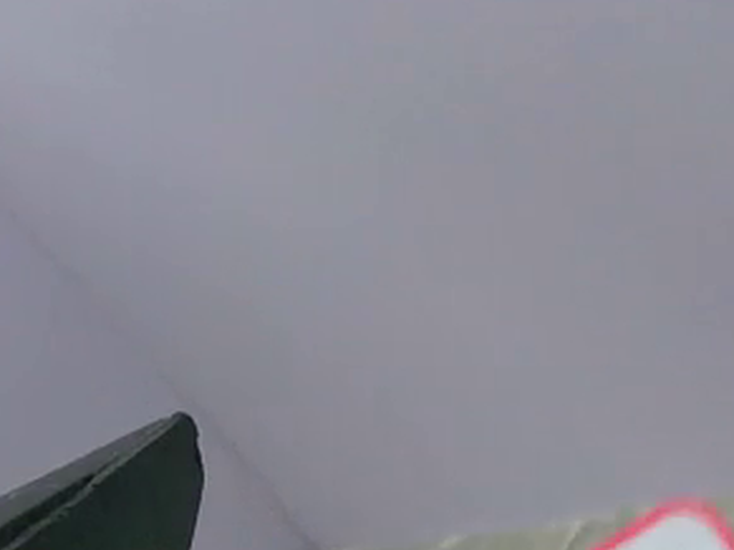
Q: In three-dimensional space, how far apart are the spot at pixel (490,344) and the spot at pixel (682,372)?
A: Close to 6.5in.
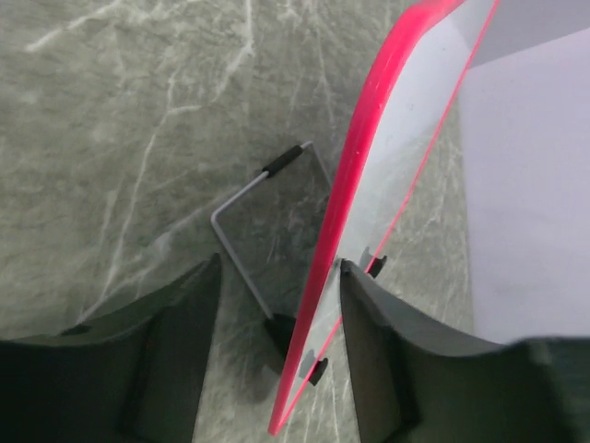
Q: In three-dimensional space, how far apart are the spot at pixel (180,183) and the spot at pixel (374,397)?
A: Close to 8.2in.
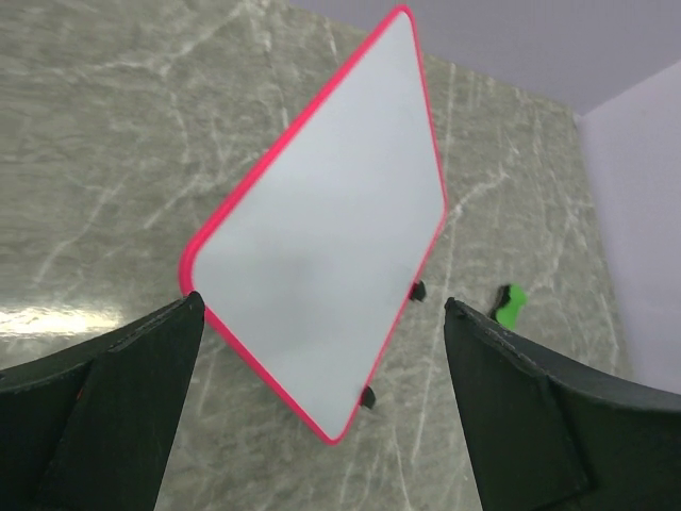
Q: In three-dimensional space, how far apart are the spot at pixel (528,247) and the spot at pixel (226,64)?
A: Close to 20.8in.
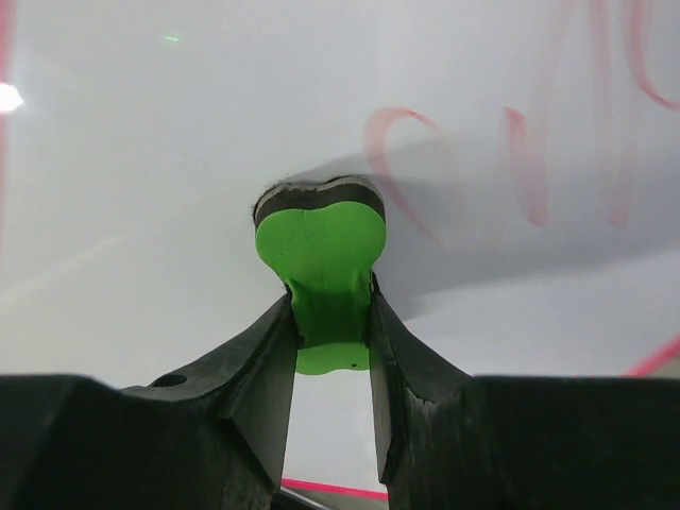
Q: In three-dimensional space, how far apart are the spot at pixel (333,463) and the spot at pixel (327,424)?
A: Close to 1.7in.
